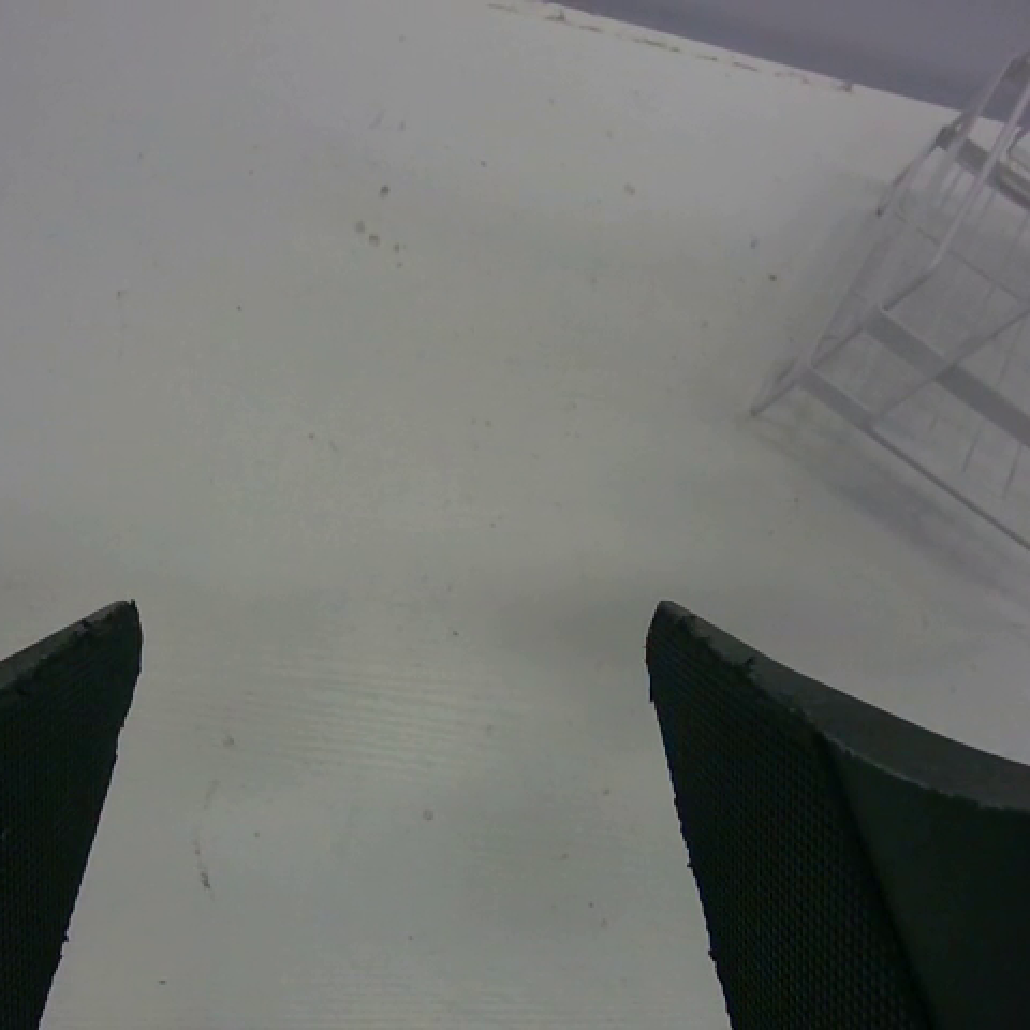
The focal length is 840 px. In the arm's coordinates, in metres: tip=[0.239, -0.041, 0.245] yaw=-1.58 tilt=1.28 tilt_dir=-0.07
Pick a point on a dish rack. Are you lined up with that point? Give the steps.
Dish rack: at (958, 352)
Spot straight below the gripper: (287, 802)
Offset right in the picture: about 0.290 m
Offset up in the picture: about 0.197 m
Picture right, in the arm's axes = (cos(yaw), sin(yaw)) = (cos(-1.58), sin(-1.58)) = (-0.009, -1.000)
Picture up, in the arm's axes = (-sin(yaw), cos(yaw)) = (1.000, -0.009)
Move = offset right * picture right + offset up * picture up = 0.290 * (-0.009, -1.000) + 0.197 * (1.000, -0.009) = (0.194, -0.292) m
New position = tip + move = (0.239, -0.041) + (0.194, -0.292) = (0.433, -0.333) m
Length of the move = sqrt(0.194^2 + (-0.292)^2) = 0.351 m
Lined up (within 0.02 m)? 0.351 >= 0.02, so no
